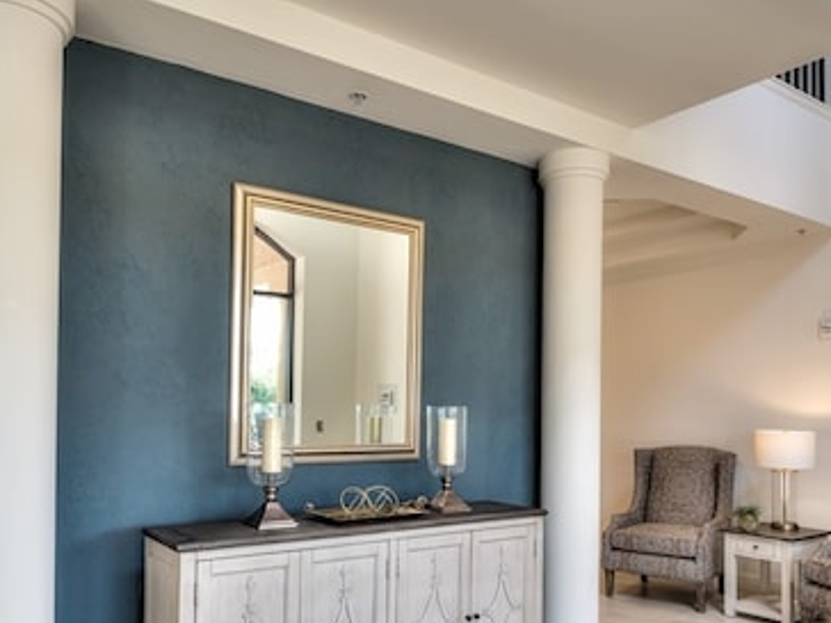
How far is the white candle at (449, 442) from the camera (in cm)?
297.9
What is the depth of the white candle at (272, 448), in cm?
249.4
